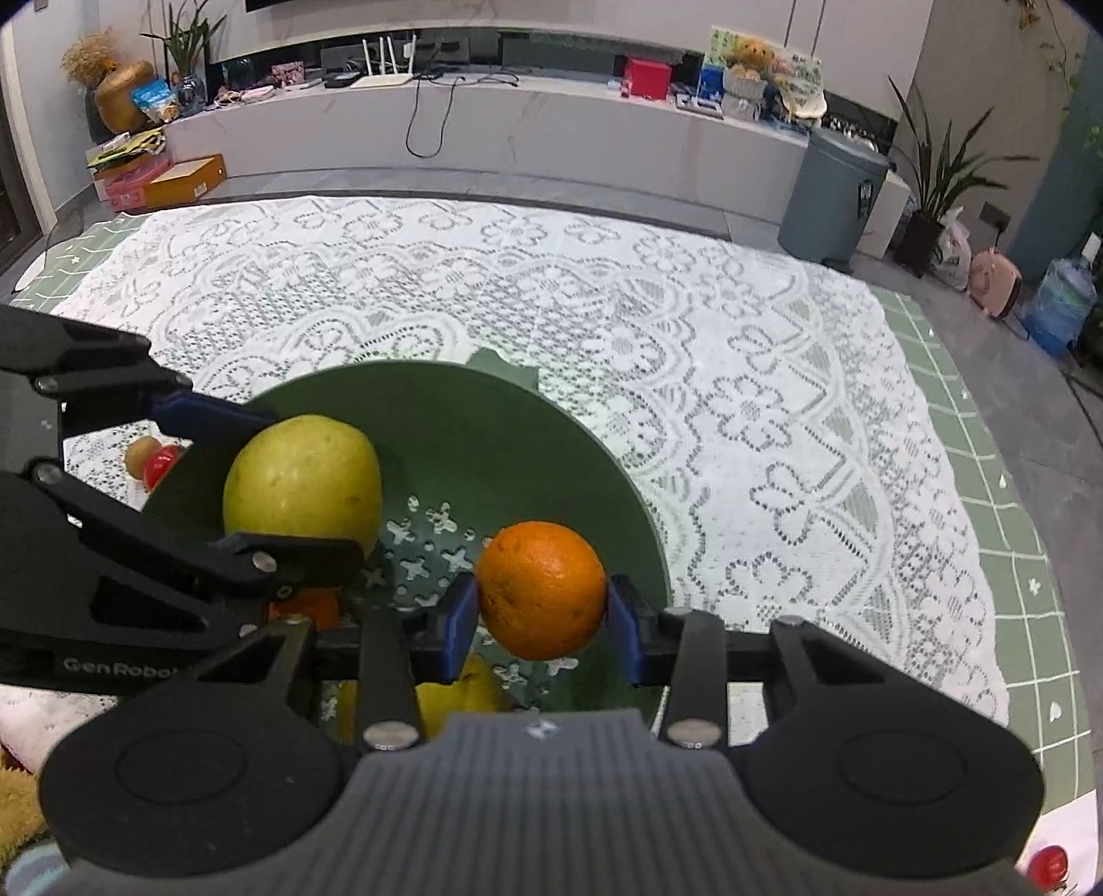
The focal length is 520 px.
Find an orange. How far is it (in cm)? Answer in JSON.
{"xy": [542, 579], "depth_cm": 14.4}
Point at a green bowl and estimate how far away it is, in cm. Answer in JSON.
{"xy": [476, 455], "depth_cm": 22.6}
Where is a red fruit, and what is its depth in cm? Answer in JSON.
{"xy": [155, 462], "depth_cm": 23.2}
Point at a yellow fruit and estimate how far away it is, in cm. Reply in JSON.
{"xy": [304, 477], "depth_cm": 15.5}
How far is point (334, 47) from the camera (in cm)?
133.6
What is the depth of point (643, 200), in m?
1.447
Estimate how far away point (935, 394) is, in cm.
35.8
